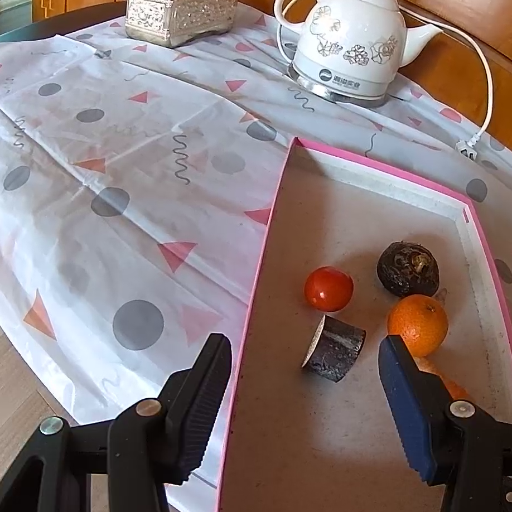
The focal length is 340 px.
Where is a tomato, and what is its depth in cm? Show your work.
Location: (328, 289)
Edge pixels: (305, 281), (351, 298)
Size in the image = √((351 - 305)² + (298 - 281)²) = 49 px
Actual size ≈ 3.0 cm
Depth = focal length · actual size / size in the image = 340 · 3.0 / 49 = 20.8 cm
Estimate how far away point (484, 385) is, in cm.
21.3
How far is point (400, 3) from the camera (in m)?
0.443
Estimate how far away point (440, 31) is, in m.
0.383
